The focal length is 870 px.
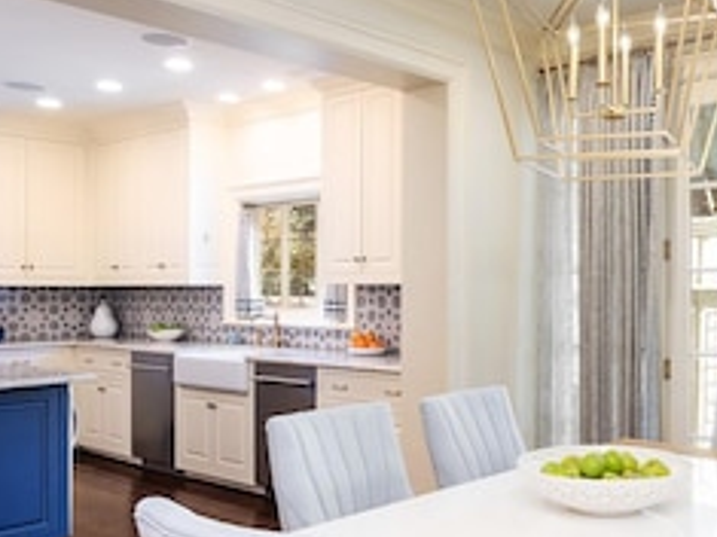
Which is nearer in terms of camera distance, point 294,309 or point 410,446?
point 410,446

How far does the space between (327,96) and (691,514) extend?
13.6ft

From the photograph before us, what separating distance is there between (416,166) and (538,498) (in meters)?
2.25

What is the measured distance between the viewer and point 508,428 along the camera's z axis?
2.80 m

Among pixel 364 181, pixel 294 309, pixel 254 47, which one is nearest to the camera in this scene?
pixel 254 47

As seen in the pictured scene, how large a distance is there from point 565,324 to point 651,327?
18.6 inches

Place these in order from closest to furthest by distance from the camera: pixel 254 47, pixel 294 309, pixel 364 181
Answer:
1. pixel 254 47
2. pixel 364 181
3. pixel 294 309

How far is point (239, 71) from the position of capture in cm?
547

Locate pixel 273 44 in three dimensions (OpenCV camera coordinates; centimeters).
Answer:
(-29, -83, 346)

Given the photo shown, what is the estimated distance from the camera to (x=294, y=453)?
7.19 feet

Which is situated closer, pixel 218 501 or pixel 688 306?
pixel 688 306

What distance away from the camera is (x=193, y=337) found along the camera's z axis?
23.2ft

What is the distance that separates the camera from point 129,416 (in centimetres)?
657

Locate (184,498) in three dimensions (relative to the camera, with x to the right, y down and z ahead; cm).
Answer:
(-102, 143, 550)

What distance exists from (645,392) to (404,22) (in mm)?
1914

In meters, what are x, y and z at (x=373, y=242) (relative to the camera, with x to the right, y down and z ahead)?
(0.13, -0.14, 5.21)

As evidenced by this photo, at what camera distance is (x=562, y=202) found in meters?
4.15

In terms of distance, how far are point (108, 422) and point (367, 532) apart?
5.26 metres

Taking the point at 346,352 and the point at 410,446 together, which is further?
the point at 346,352

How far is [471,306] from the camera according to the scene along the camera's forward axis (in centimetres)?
393

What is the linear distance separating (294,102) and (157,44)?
4.20ft

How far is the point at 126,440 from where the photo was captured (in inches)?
259

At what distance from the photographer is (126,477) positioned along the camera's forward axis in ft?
20.4
